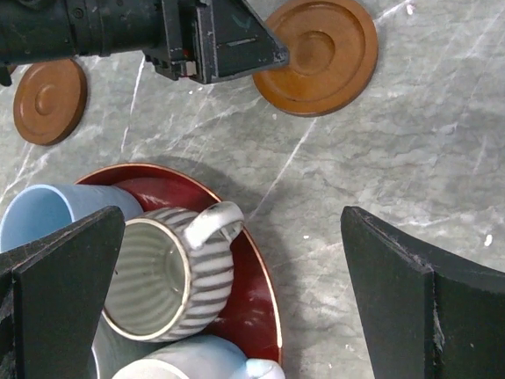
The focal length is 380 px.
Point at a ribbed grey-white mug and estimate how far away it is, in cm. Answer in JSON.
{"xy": [172, 278], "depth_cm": 33.3}
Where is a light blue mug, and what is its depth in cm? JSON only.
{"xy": [46, 207], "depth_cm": 33.4}
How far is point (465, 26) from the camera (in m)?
0.289
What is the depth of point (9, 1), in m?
0.209
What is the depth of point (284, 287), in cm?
31.3
